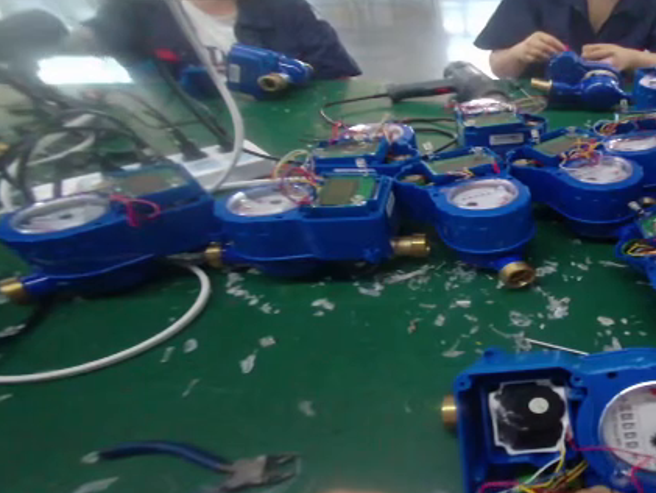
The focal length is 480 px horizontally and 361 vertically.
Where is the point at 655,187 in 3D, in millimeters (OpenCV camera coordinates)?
(332, -84, 432)

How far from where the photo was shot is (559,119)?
2.531 ft

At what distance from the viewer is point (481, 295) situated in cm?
42.6

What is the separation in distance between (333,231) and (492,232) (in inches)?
5.18

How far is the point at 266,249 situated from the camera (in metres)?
0.474

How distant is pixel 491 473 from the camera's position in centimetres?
24.2

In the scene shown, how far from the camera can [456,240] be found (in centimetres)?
42.6

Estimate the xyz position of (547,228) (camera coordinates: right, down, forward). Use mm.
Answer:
(229, -27, 496)

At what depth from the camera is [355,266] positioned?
0.514m

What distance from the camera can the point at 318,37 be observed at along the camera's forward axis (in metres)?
1.227

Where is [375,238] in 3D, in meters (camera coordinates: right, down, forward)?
(0.038, -0.009, 0.427)

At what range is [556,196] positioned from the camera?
435 mm

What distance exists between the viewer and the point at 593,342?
0.344 meters
